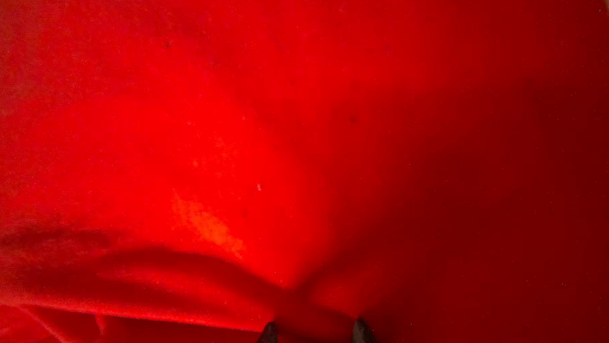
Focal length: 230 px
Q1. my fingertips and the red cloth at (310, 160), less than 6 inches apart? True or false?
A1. true

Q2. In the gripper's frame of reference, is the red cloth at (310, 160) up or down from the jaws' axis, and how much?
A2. up: 2.4 inches

